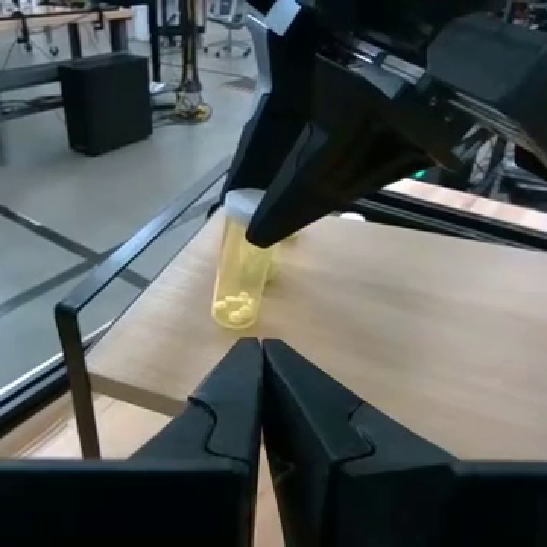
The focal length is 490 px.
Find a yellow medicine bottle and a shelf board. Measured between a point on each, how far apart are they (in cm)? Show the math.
Yellow medicine bottle: pixel (243, 284), depth ≈ 23.4 cm
Shelf board: pixel (494, 335), depth ≈ 23.5 cm
Gap in the image plane ≈ 12.3 cm
Depth gap = 23.5 − 23.4 = 0.1 cm
Distance = √(gap in the image plane² + depth gap²) = √(12.3² + 0.1²) = 12.3 cm
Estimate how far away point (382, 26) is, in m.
0.194
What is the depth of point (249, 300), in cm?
23.7
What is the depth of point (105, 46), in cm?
390.9
